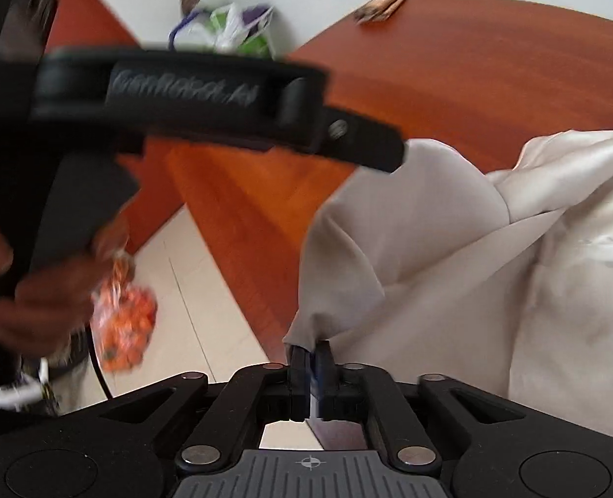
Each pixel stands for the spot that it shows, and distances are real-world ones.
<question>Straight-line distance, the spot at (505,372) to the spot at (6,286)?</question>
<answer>28.3 centimeters</answer>
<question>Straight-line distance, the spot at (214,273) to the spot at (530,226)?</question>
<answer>169.6 centimeters</answer>
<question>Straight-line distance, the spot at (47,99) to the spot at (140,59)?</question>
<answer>2.8 centimeters</answer>
